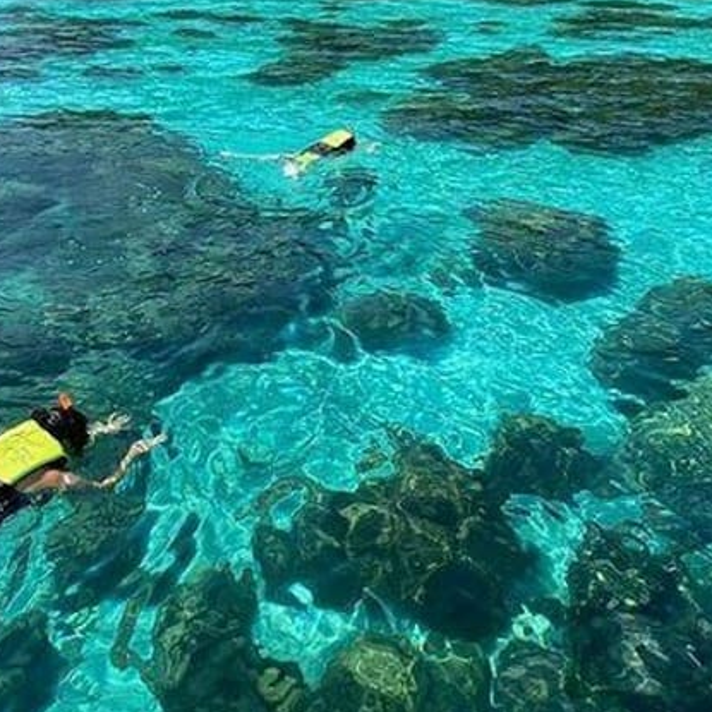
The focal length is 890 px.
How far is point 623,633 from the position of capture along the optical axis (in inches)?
227

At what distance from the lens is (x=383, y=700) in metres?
5.34

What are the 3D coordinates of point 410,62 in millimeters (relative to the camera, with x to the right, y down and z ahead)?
(1422, -7571, 23238)

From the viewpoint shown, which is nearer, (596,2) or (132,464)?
(132,464)

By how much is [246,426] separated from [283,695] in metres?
3.21

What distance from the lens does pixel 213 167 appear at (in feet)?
50.1

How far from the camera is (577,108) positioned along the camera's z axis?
60.5 ft

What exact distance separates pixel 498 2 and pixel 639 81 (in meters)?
14.1

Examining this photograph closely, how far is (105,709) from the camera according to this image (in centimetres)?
541

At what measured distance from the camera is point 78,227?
12.6 meters

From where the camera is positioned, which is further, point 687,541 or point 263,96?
point 263,96

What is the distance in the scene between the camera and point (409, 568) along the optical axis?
6380 mm

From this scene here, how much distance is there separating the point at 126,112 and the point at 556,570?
1534 centimetres

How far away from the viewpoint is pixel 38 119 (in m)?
18.1

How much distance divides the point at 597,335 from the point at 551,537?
363 centimetres

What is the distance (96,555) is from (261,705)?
1928 mm

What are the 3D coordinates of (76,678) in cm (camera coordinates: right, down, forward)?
(-180, 208, 563)

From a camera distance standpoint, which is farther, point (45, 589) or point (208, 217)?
point (208, 217)

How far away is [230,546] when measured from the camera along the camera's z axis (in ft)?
22.2

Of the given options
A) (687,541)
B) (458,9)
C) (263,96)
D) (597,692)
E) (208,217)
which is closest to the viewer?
(597,692)

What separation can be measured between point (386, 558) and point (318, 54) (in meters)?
20.5

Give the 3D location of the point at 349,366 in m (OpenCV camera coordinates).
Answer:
(-0.07, 0.11, 9.30)

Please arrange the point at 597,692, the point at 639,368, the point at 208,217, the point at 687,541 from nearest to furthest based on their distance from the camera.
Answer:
the point at 597,692
the point at 687,541
the point at 639,368
the point at 208,217
